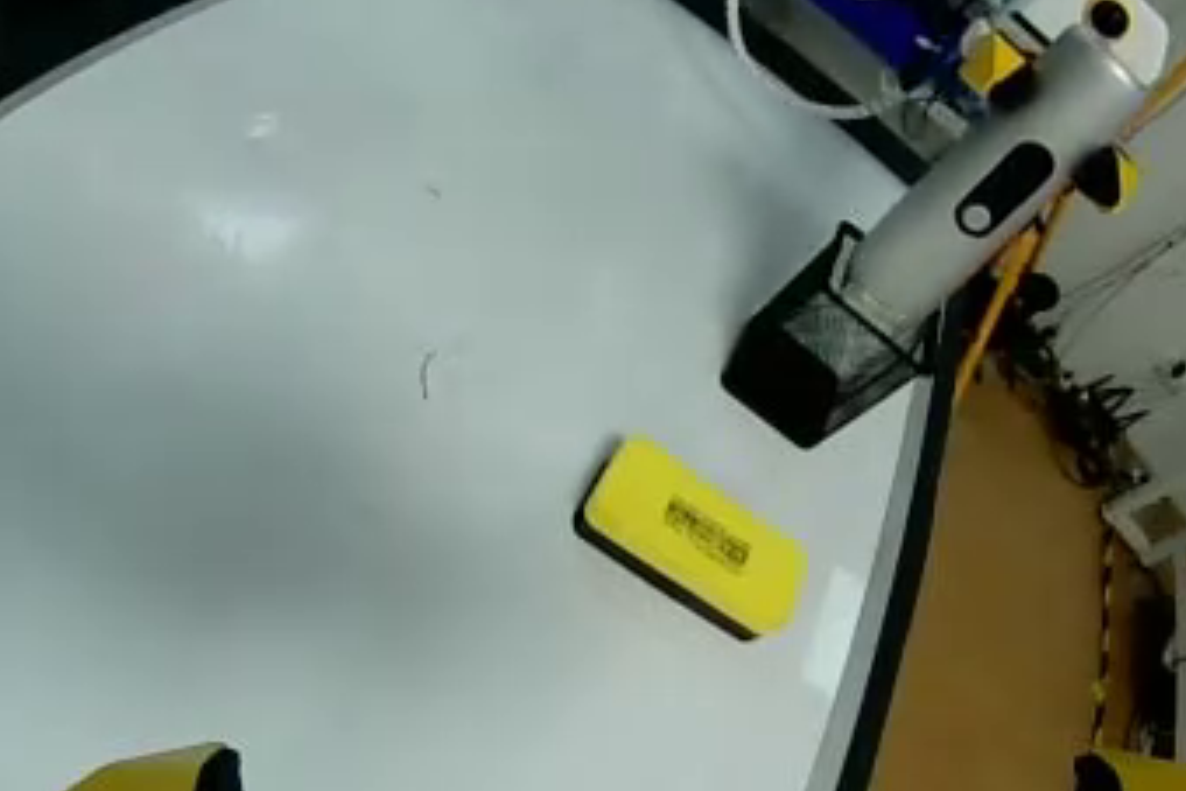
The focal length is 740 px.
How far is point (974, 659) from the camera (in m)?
1.618
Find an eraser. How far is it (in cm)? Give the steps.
Location: (711, 533)
Endpoints: (595, 473), (796, 613)
Apparent size = sqrt((796 - 595)^2 + (613 - 473)^2) = 245 px
True size ≈ 11.6 cm
Depth = focal length * true size / apparent size = 740 * 11.6 / 245 = 35.0 cm
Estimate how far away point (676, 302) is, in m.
0.440
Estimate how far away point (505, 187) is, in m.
0.415
